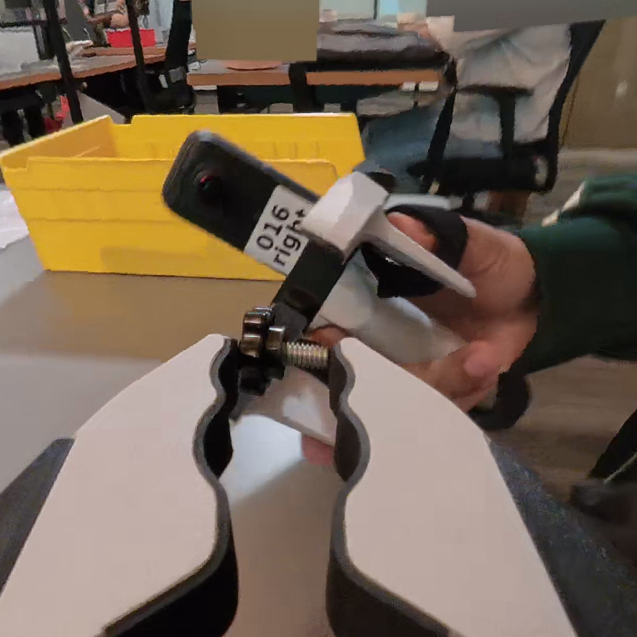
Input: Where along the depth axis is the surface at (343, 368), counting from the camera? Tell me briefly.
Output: Measured from the camera, the surface at (343, 368) is 11.6 cm away.
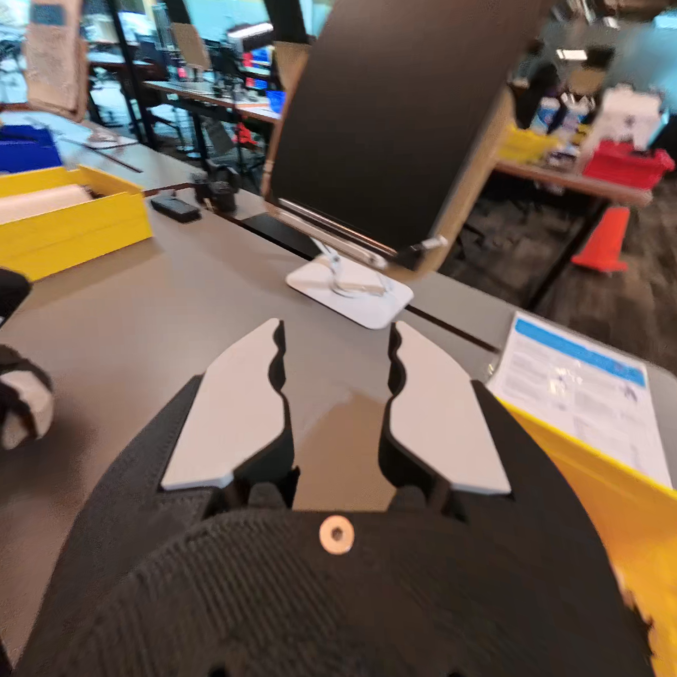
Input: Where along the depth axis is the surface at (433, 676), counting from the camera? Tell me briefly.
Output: Measured from the camera, the surface at (433, 676) is 3.7 cm away.
